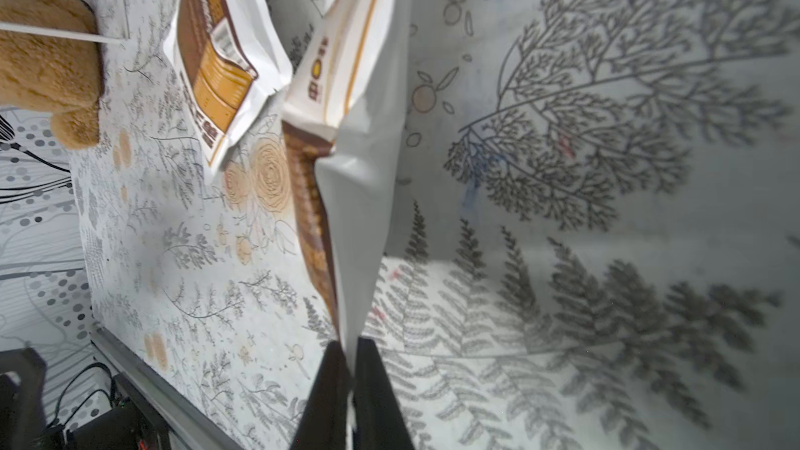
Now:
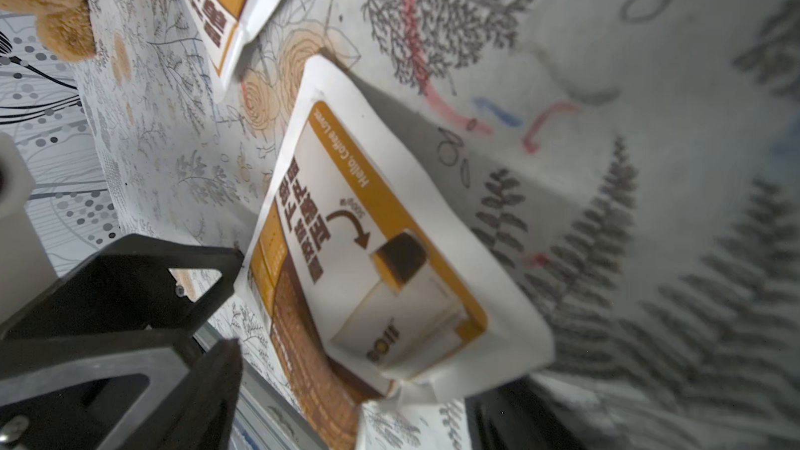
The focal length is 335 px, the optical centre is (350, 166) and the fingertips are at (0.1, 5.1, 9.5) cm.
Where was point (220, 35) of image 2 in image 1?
[213, 141]
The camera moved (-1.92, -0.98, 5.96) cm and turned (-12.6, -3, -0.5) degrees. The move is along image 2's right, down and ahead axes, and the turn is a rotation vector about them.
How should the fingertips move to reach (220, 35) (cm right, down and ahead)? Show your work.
In image 1: (213, 141)
Lens distortion: small, but non-square pixels can throw off triangulation
Depth: about 11.9 cm
Right of the camera: about -4.6 cm
Down from the camera: about -4.4 cm
Offset = (right, down, depth) - fingertips = (-4.6, -4.4, 11.9) - (0.1, 5.1, 9.5) = (-4.7, -9.5, 2.4) cm
Between the fingers? no
